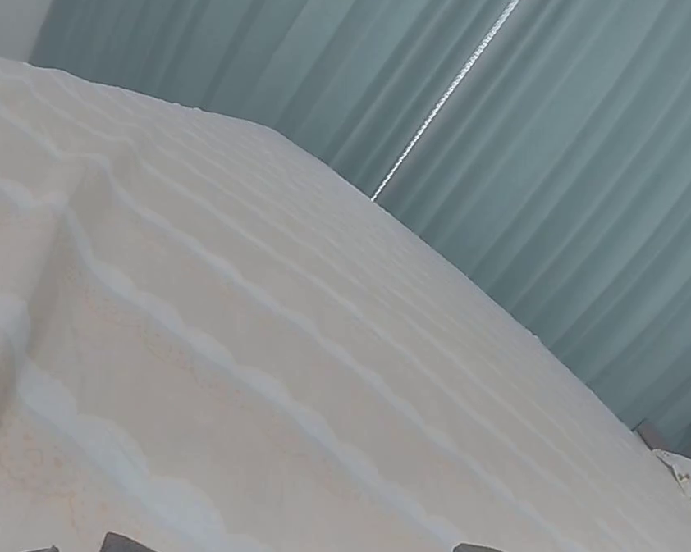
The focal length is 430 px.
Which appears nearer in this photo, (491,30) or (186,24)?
(491,30)

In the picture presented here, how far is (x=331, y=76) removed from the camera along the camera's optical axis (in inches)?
53.45

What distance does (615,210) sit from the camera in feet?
4.263

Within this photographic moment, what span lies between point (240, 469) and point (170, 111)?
587 millimetres

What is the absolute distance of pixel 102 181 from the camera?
241mm

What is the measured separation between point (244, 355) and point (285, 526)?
0.084m

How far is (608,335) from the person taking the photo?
1380 millimetres

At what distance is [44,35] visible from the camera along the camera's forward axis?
4.886 feet

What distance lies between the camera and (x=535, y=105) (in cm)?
128.0

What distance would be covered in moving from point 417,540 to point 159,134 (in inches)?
17.36

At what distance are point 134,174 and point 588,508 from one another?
1.572 ft

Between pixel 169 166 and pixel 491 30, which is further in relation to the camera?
pixel 491 30

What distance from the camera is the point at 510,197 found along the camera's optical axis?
1.353 meters

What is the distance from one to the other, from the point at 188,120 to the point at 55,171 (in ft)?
1.401

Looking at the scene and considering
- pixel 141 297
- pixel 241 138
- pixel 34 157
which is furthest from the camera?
pixel 241 138

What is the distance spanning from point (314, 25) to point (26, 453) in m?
1.521

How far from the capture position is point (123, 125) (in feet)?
1.238

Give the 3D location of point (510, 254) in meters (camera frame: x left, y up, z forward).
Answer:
(-0.536, 0.078, 1.389)

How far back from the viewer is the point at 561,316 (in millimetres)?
1397

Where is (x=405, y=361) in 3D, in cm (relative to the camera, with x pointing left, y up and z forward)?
(-4.6, -6.2, 31.3)

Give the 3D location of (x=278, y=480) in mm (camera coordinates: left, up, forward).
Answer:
(22, -71, 137)

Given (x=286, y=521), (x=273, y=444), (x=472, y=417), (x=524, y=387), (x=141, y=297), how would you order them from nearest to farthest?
(x=286, y=521), (x=273, y=444), (x=141, y=297), (x=472, y=417), (x=524, y=387)

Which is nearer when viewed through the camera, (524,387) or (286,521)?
(286,521)
